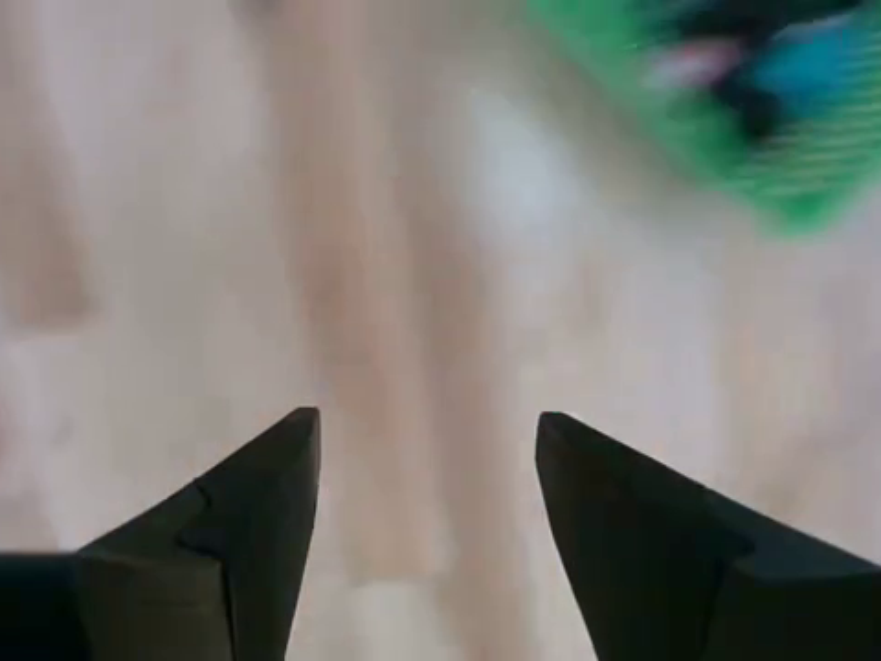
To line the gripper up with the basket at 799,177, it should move 5.6 inches right and 1.3 inches up.
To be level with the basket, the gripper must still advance 4.8 inches.
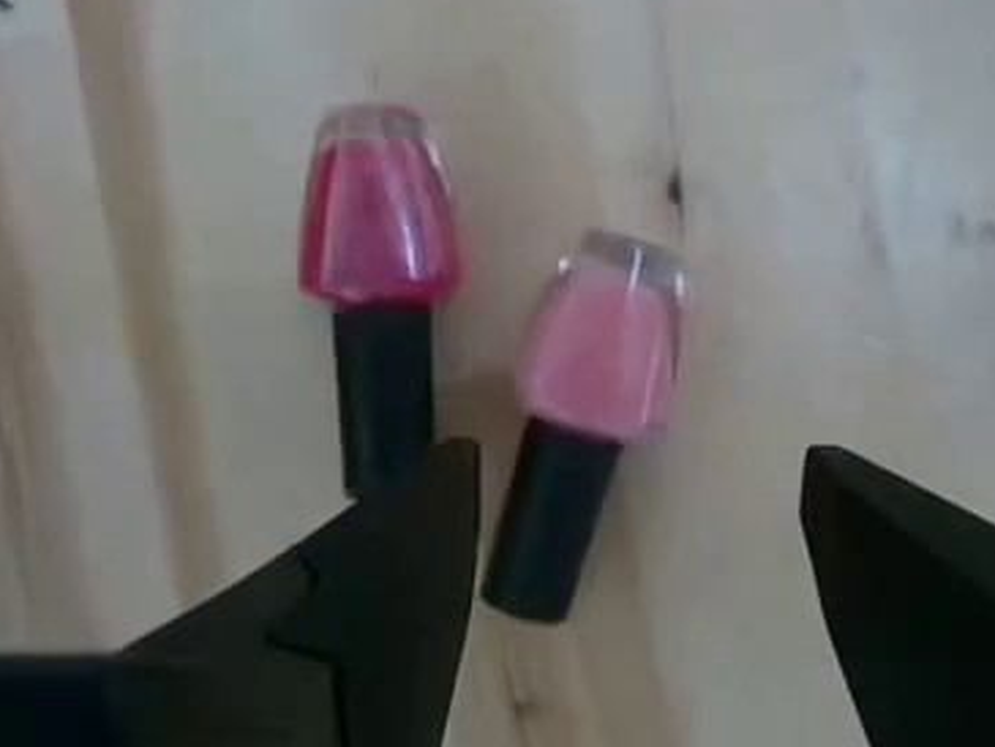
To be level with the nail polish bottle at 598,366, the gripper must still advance 1.6 inches.
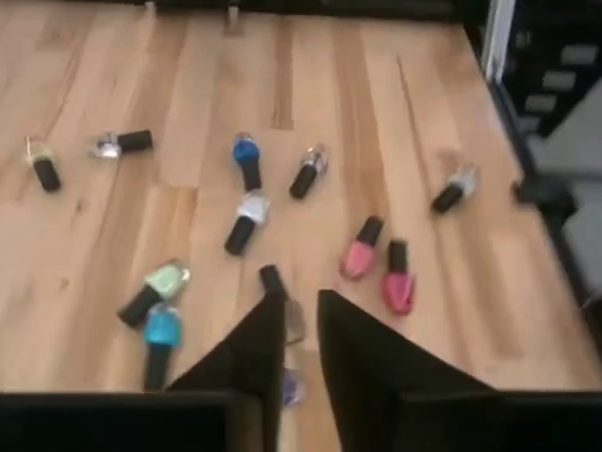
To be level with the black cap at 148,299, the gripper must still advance 6.8 inches.
